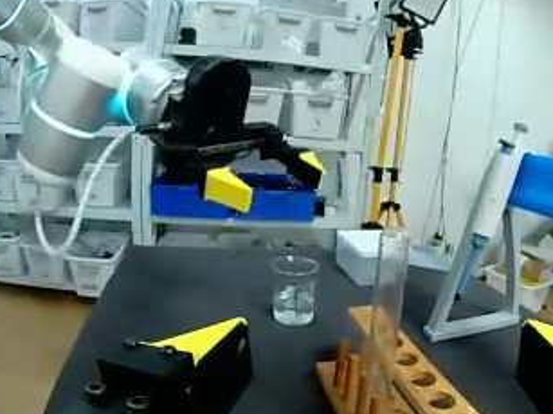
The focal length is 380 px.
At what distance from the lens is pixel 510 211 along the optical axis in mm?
434

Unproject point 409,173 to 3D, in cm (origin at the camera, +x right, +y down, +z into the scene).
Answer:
(94.2, -23.9, 257.7)

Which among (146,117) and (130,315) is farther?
(130,315)

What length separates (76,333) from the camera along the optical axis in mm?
1634

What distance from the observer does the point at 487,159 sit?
8.724 feet

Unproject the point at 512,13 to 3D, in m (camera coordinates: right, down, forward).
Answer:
(1.867, -1.656, 2.421)

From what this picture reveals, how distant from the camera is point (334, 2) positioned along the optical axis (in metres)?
2.253

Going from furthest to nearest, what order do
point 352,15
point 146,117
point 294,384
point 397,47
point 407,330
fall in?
1. point 352,15
2. point 397,47
3. point 407,330
4. point 146,117
5. point 294,384

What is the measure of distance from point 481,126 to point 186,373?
3050mm

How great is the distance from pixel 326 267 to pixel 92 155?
80.20 inches

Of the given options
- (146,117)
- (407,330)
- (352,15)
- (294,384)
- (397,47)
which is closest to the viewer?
(294,384)

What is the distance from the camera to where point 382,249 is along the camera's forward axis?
0.770 ft

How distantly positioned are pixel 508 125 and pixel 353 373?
304.5cm

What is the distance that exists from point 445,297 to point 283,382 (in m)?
0.239

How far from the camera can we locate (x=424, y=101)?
2.478 m

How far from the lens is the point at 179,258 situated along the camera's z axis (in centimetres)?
74.2

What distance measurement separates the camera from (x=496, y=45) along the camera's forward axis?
246.6 centimetres

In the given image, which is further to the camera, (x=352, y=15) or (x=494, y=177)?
(x=352, y=15)

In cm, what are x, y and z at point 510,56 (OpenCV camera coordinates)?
(184.9, -126.0, 250.0)

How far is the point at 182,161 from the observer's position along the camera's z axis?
33.2cm

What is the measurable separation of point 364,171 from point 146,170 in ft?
3.733

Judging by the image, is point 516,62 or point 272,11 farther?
point 516,62

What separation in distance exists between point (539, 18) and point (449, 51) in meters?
1.121
